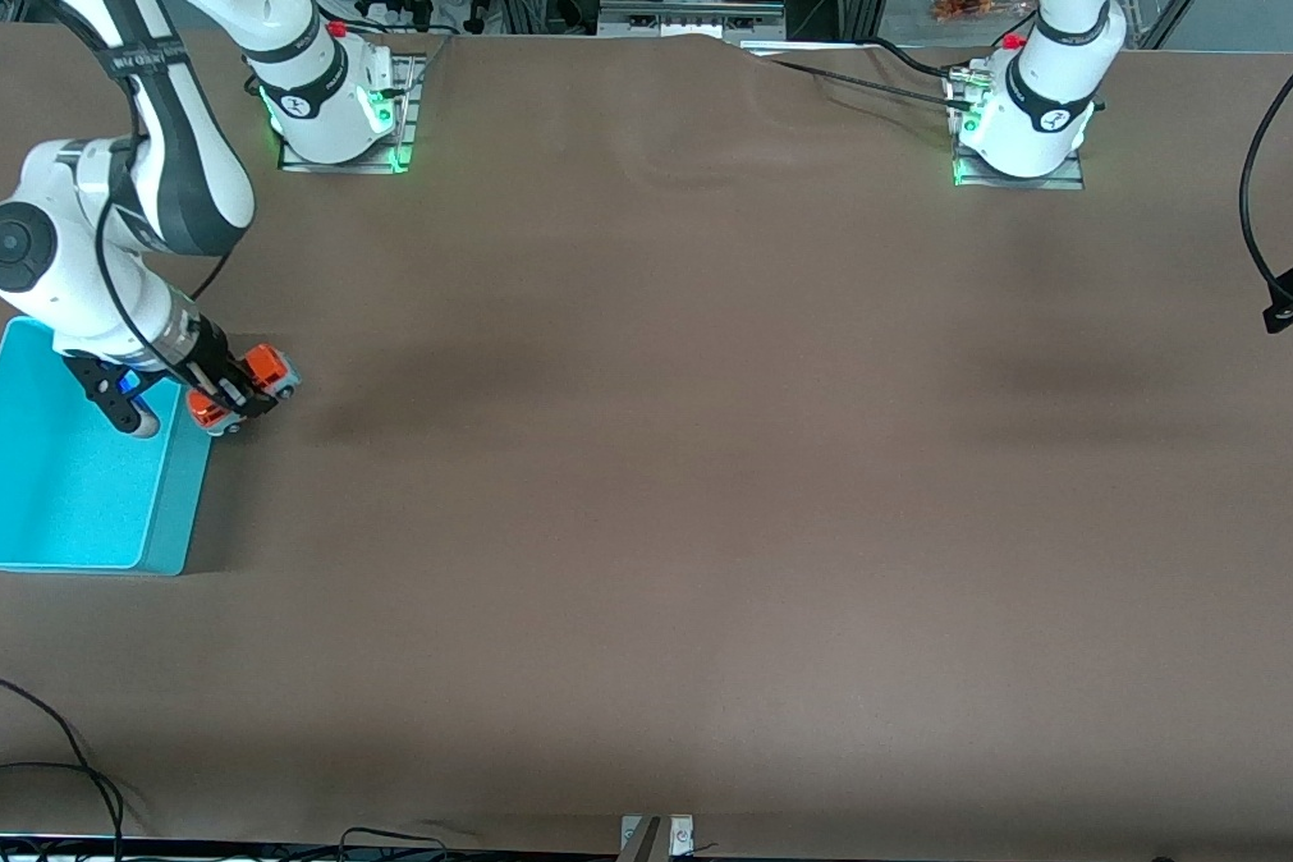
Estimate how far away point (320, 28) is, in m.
1.108
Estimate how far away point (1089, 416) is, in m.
1.127
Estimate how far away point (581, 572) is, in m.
1.058
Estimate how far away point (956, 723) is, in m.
0.999
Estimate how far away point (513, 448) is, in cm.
111.2
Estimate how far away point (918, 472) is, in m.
1.100
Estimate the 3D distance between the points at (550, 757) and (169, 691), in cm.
47.2
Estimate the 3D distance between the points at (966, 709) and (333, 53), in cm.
118.8
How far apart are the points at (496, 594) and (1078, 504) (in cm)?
76.1
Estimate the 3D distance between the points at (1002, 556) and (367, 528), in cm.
81.4
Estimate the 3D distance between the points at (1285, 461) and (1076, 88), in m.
0.566
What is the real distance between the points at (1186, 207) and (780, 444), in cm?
71.5
